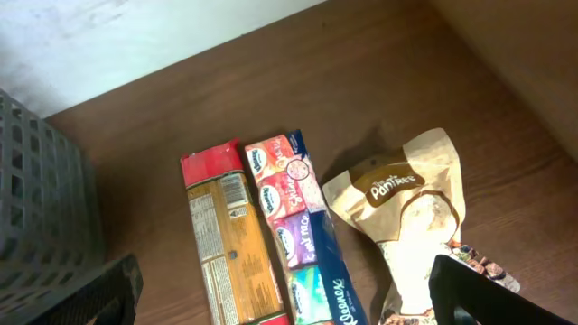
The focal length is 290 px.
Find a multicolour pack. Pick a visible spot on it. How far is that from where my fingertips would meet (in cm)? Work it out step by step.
Where the fingertips would meet: at (285, 269), depth: about 9.5 cm
Multicolour pack: at (321, 293), depth: about 28.2 cm
Ahead = object depth - fingertip depth = 28.2 - 9.5 = 18.7 cm
Right of the fingertips: about 3.5 cm
Down from the fingertips: about 9.3 cm
Total distance = sqrt(ahead^2 + right^2 + down^2) = sqrt(18.7^2 + 3.5^2 + 9.3^2) = 21.2 cm
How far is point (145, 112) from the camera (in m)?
0.500
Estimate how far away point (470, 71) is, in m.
0.429
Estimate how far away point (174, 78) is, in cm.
52.0
